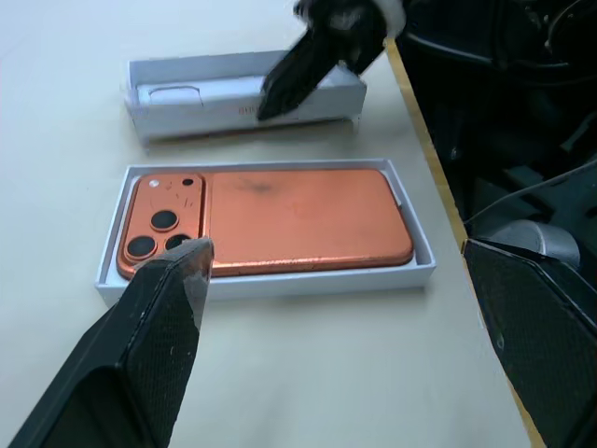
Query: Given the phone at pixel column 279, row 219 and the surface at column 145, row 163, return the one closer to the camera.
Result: the phone at pixel column 279, row 219
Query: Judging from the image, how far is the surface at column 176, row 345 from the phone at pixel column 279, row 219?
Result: 0.144 m
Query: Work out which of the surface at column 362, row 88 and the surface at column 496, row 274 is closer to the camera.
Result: the surface at column 496, row 274
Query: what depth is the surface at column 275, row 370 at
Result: 0.170 m
